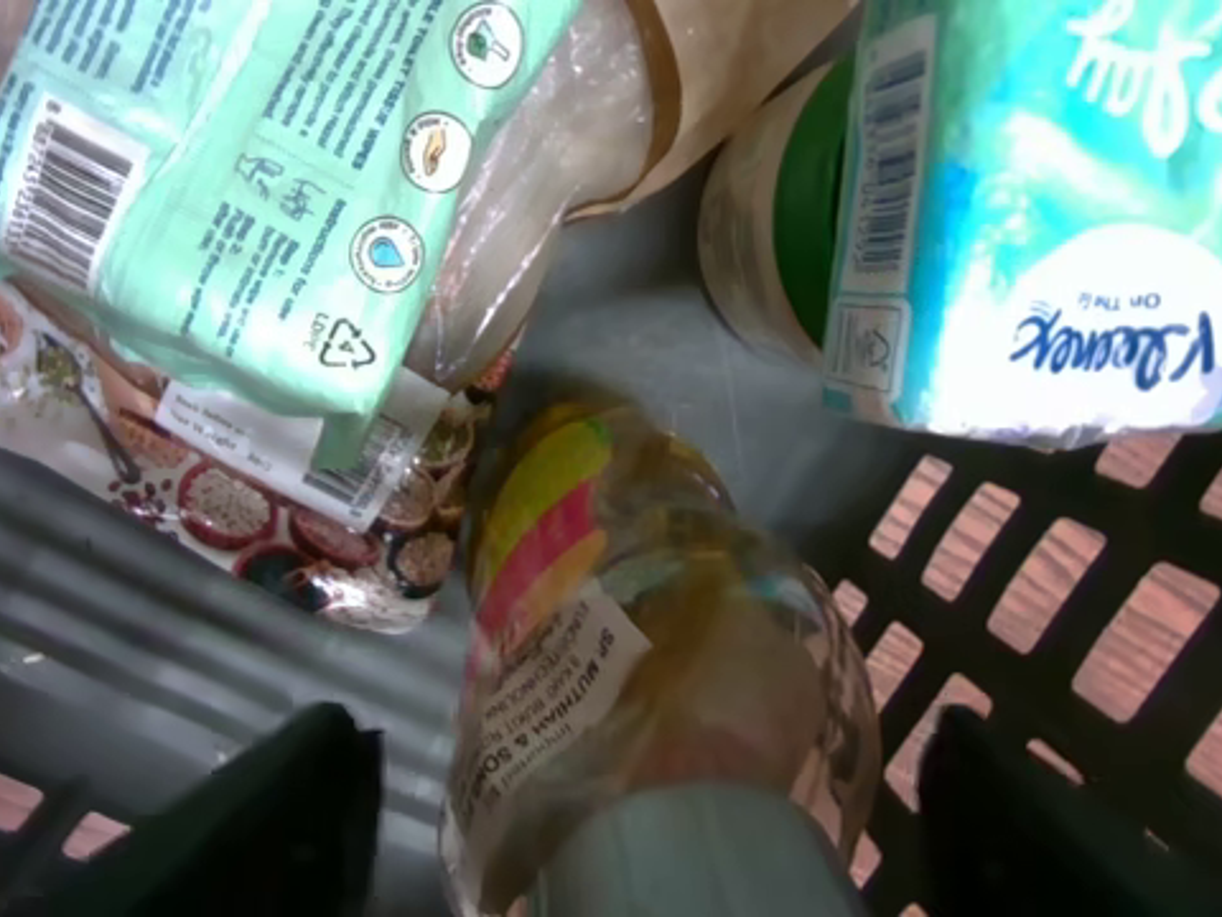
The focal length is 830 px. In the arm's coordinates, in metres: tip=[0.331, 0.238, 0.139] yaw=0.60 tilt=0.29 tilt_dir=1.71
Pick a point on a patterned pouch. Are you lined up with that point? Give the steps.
Patterned pouch: at (227, 497)
Spot straight below the gripper: (613, 752)
Error right in the picture ≈ -0.082 m
Error up in the picture ≈ 0.001 m
Picture right, in the arm's axes = (cos(yaw), sin(yaw)) = (cos(0.60), sin(0.60)) = (0.825, 0.565)
Picture up, in the arm's axes = (-sin(yaw), cos(yaw)) = (-0.565, 0.825)
Move = error right · picture right + error up · picture up = -0.082 · (0.825, 0.565) + 0.001 · (-0.565, 0.825) = (-0.068, -0.046) m
Goal = tip + move = (0.331, 0.238) + (-0.068, -0.046) = (0.263, 0.192) m
Length of the move = √((-0.068)² + (-0.046)²) = 0.082 m
Lined up (within 0.02 m)? 0.082 ≥ 0.02, so no
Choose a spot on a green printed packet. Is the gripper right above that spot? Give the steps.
Green printed packet: at (238, 179)
Spot straight below the gripper: (613, 752)
Error right in the picture ≈ -0.063 m
Error up in the picture ≈ 0.073 m
Picture right, in the arm's axes = (cos(yaw), sin(yaw)) = (cos(0.60), sin(0.60)) = (0.825, 0.565)
Picture up, in the arm's axes = (-sin(yaw), cos(yaw)) = (-0.565, 0.825)
Move = error right · picture right + error up · picture up = -0.063 · (0.825, 0.565) + 0.073 · (-0.565, 0.825) = (-0.093, 0.025) m
Goal = tip + move = (0.331, 0.238) + (-0.093, 0.025) = (0.238, 0.263) m
Length of the move = √((-0.093)² + 0.025²) = 0.096 m
Lined up (within 0.02 m)? 0.096 ≥ 0.02, so no
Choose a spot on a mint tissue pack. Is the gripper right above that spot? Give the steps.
Mint tissue pack: at (1050, 179)
Spot straight below the gripper: (613, 752)
Error right in the picture ≈ 0.059 m
Error up in the picture ≈ 0.067 m
Picture right, in the arm's axes = (cos(yaw), sin(yaw)) = (cos(0.60), sin(0.60)) = (0.825, 0.565)
Picture up, in the arm's axes = (-sin(yaw), cos(yaw)) = (-0.565, 0.825)
Move = error right · picture right + error up · picture up = 0.059 · (0.825, 0.565) + 0.067 · (-0.565, 0.825) = (0.011, 0.089) m
Goal = tip + move = (0.331, 0.238) + (0.011, 0.089) = (0.342, 0.327) m
Length of the move = √(0.011² + 0.089²) = 0.090 m
Lined up (within 0.02 m)? 0.090 ≥ 0.02, so no
